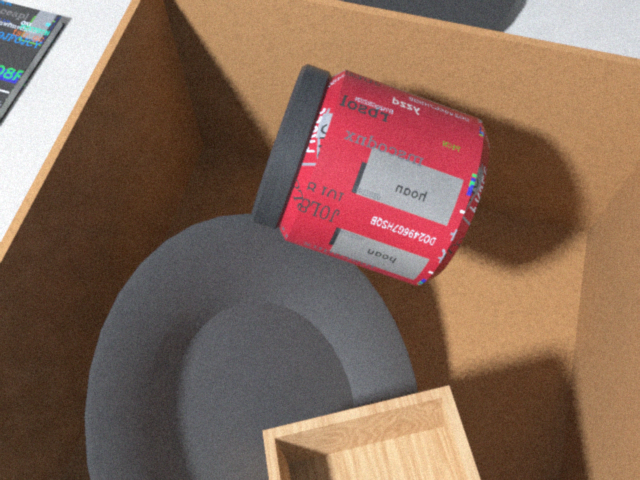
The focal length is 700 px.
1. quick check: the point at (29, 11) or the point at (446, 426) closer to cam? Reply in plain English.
It's the point at (446, 426).
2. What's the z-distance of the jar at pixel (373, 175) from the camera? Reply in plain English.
I'd say 30.3 cm.
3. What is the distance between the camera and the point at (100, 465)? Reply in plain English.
Estimated at 26.7 cm.
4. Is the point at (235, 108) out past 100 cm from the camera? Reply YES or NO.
NO
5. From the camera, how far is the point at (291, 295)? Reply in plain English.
36.8 cm from the camera.
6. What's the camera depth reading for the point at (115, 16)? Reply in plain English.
Roughly 60.0 cm.
